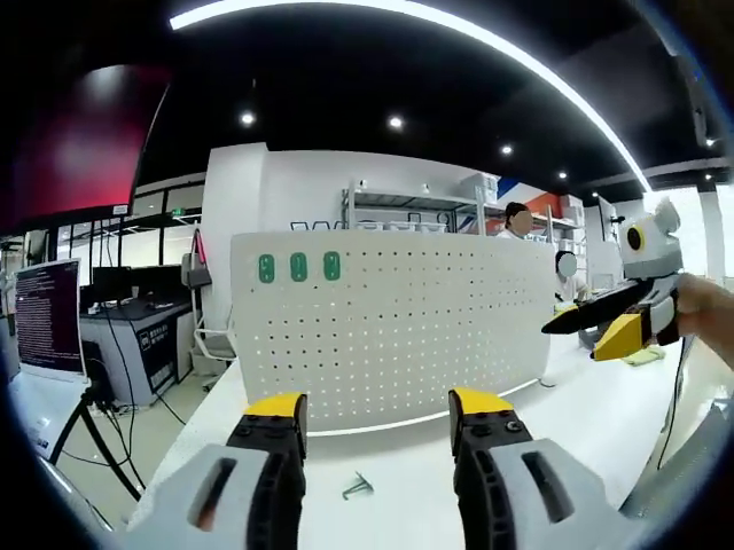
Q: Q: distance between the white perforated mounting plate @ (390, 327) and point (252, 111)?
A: Roughly 3.0 m
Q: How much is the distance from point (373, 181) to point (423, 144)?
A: Roughly 0.9 m
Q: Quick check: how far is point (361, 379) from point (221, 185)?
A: Roughly 2.7 m
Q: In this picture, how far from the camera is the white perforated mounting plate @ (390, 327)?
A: Roughly 0.4 m
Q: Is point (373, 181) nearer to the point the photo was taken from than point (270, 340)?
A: No
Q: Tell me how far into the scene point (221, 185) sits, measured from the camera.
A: Roughly 2.2 m
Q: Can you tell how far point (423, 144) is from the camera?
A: Roughly 2.9 m
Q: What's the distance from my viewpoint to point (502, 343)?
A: Roughly 0.5 m
